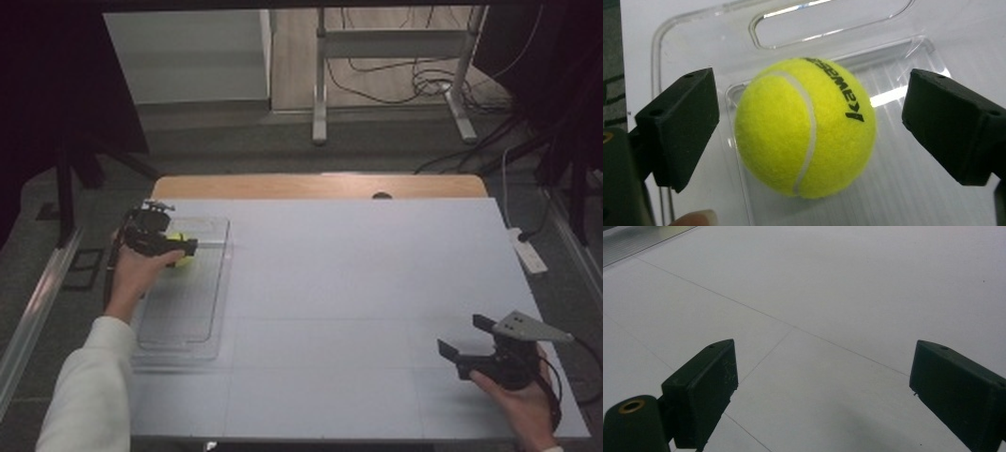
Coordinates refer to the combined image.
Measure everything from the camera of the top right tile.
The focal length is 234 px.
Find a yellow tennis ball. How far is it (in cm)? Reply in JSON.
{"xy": [804, 126], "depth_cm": 8.3}
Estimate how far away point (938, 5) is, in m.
0.169
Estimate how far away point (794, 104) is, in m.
0.085
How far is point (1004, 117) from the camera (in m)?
0.064
